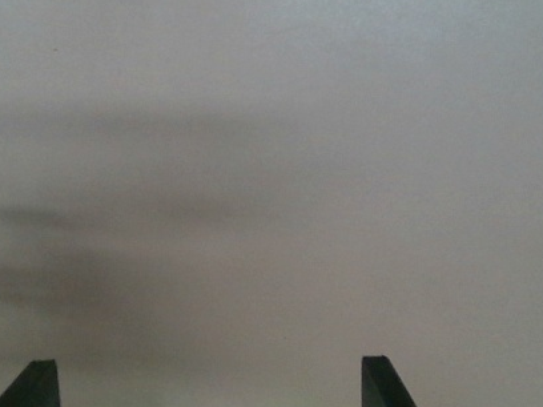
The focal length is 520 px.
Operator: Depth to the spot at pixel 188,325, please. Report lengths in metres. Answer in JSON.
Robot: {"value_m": 0.657}
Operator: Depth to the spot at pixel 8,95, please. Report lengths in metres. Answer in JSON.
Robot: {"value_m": 0.574}
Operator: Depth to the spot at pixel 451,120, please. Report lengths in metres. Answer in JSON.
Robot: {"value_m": 0.576}
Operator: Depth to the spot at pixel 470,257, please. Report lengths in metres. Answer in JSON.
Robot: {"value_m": 0.624}
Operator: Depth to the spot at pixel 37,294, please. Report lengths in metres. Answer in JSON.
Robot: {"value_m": 0.649}
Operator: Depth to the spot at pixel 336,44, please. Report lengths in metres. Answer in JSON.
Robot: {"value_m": 0.553}
